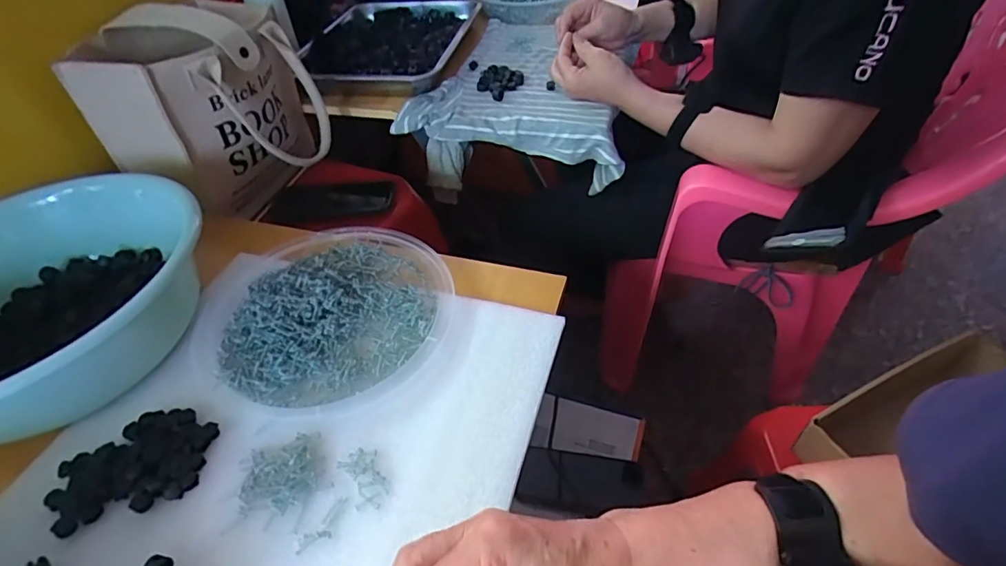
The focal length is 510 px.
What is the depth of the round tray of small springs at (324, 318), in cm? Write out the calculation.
Endpoints: (193, 355), (454, 285)
Real size ≈ 26.8 cm
Size in the image = √((454 − 193)² + (355 − 285)²) = 270 px
Distance from the camera = focal length × real size / size in the image = 510 × 26.8 / 270 = 50.6 cm
